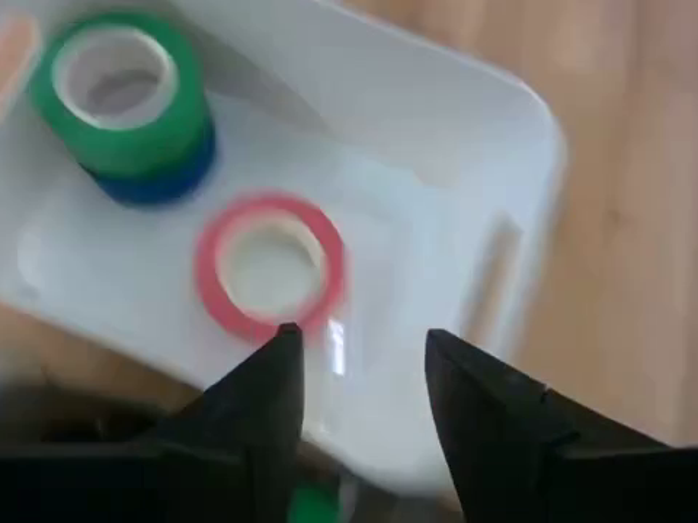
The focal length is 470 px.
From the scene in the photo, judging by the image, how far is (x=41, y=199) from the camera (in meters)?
0.21

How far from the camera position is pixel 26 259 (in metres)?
0.20

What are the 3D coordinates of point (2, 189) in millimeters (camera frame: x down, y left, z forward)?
(-32, 153, 198)

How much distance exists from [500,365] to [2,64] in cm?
27.1

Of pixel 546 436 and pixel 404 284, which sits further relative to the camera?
pixel 404 284

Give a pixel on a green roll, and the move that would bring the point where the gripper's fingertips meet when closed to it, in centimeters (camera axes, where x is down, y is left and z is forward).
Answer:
(115, 84), offset (-9.1, 9.8, 7.5)

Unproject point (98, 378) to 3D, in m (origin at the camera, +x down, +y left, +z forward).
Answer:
(0.051, 0.109, 0.197)

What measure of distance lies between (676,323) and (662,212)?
0.207 feet

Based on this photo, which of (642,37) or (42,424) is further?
(642,37)

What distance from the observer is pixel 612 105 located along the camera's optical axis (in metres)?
0.29

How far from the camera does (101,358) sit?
200mm

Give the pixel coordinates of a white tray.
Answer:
[464,160]

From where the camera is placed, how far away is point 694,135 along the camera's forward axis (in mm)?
294

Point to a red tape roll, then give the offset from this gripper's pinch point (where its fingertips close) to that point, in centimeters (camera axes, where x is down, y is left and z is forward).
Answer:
[272, 266], offset (-1.8, 4.1, 11.2)

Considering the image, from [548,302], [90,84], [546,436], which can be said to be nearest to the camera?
[546,436]

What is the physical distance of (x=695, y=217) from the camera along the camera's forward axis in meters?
0.28

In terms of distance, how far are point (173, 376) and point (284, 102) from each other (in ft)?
0.46

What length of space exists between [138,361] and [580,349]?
8.39 inches

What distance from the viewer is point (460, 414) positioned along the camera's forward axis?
0.09 metres

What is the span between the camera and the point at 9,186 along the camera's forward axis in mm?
200
